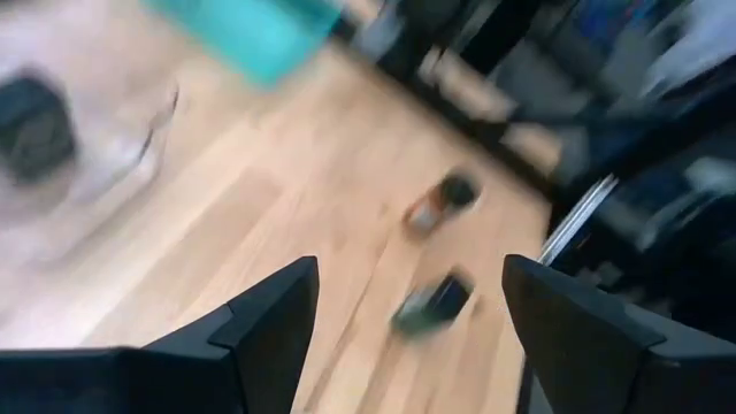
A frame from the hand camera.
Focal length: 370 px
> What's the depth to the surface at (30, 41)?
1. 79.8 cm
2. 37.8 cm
2
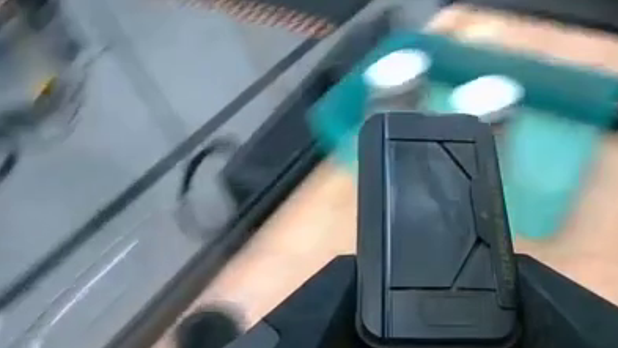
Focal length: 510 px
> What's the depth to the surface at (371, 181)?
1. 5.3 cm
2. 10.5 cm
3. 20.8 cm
2
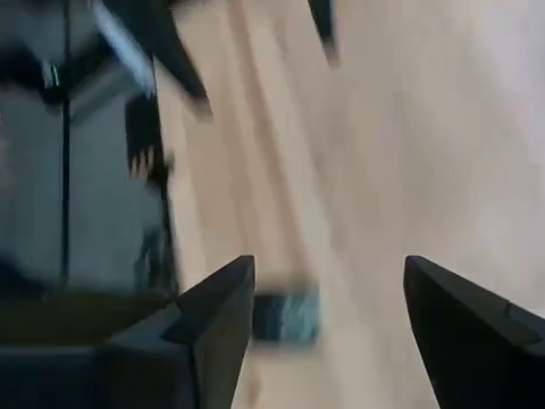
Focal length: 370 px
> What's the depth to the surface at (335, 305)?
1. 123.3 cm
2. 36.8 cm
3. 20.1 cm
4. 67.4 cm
2
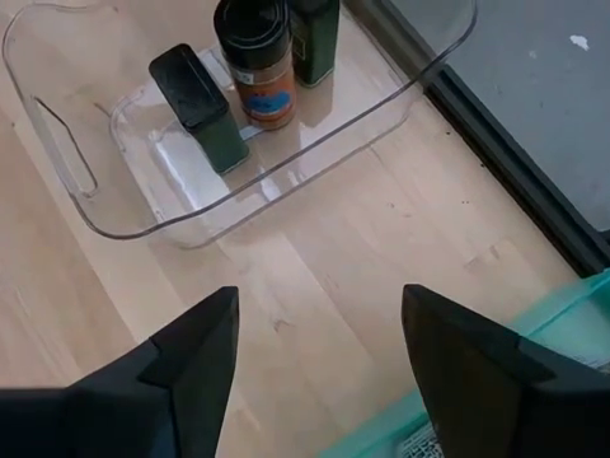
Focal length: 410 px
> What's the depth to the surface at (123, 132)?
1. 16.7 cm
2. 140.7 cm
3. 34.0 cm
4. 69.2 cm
3
